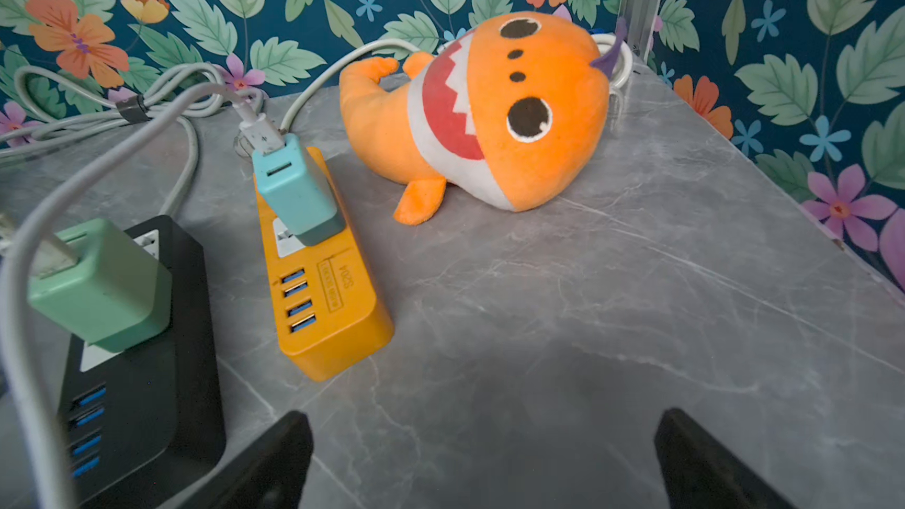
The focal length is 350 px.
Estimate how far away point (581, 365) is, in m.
0.178
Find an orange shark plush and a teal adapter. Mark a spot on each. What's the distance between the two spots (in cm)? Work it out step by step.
Orange shark plush: pixel (498, 113), depth ≈ 18.3 cm
Teal adapter: pixel (295, 189), depth ≈ 16.8 cm
Gap in the image plane ≈ 10.5 cm
Depth gap = 18.3 - 16.8 = 1.5 cm
Distance = sqrt(gap in the image plane^2 + depth gap^2) = sqrt(10.5^2 + 1.5^2) = 10.6 cm
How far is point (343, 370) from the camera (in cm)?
18.6
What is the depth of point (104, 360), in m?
0.167
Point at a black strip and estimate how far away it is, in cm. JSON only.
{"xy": [135, 402], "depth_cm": 15.4}
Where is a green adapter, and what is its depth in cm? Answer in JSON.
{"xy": [99, 284], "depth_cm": 14.5}
